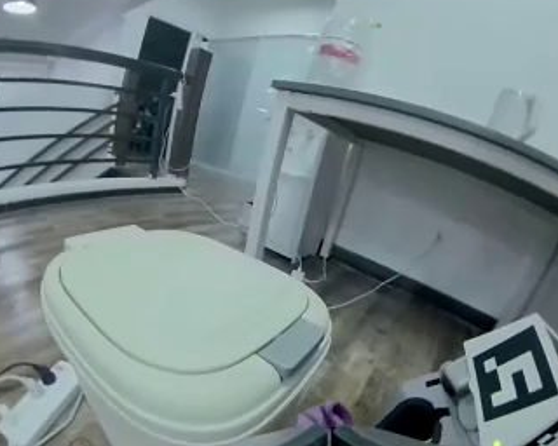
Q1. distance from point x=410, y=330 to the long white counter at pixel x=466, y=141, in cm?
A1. The segment joining point x=410, y=330 and the long white counter at pixel x=466, y=141 has a length of 77.1 centimeters.

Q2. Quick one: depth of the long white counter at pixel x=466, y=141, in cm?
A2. The long white counter at pixel x=466, y=141 is at a depth of 56.0 centimeters.

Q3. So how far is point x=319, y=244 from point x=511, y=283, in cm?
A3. The 3D distance between point x=319, y=244 and point x=511, y=283 comes to 109.2 centimeters.

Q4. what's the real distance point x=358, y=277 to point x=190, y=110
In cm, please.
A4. The estimated distance from point x=190, y=110 to point x=358, y=277 is 202.7 centimeters.

